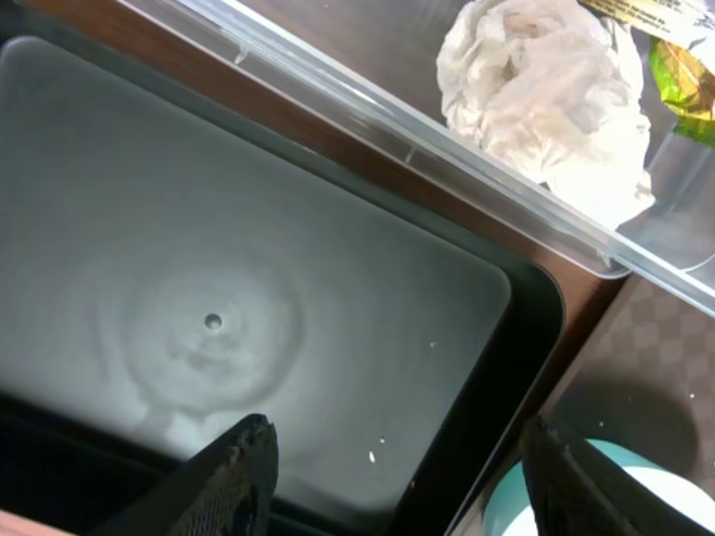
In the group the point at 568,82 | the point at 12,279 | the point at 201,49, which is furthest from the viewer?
the point at 12,279

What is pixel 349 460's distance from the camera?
250mm

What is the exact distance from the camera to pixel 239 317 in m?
0.237

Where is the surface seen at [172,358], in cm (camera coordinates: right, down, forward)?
(-8.9, 4.4, 24.1)

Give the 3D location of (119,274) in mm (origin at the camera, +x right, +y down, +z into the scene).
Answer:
(-110, 3, 233)

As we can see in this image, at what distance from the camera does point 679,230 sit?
7.42 inches

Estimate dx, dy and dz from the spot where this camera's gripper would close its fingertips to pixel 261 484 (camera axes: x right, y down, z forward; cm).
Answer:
(-2.6, 0.9, 0.2)

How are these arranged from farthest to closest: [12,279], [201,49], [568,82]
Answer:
[12,279]
[201,49]
[568,82]

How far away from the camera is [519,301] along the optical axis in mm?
229

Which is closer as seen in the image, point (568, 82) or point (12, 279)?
point (568, 82)

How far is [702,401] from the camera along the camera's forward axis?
0.243m

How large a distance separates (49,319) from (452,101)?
208mm

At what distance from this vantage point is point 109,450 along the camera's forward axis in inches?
9.82

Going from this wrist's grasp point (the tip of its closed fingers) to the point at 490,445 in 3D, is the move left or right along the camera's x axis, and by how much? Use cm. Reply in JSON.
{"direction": "right", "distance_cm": 5.4}

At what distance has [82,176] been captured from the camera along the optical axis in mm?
225

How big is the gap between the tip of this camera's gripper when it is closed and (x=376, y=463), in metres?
0.170

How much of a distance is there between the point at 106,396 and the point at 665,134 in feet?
0.972

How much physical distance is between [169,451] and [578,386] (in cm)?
21.1

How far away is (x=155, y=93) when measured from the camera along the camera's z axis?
0.217 metres

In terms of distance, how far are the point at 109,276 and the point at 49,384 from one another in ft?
0.205

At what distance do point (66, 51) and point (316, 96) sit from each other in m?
0.107

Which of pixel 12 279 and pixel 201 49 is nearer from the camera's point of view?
pixel 201 49

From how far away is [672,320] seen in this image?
0.771 ft

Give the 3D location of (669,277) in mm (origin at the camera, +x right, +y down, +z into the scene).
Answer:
(88, 3, 130)

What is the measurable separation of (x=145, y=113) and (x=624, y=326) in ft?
0.819

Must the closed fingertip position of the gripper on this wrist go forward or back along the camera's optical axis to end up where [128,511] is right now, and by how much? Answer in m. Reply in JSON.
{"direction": "back", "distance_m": 0.035}

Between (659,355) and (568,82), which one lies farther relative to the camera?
(659,355)
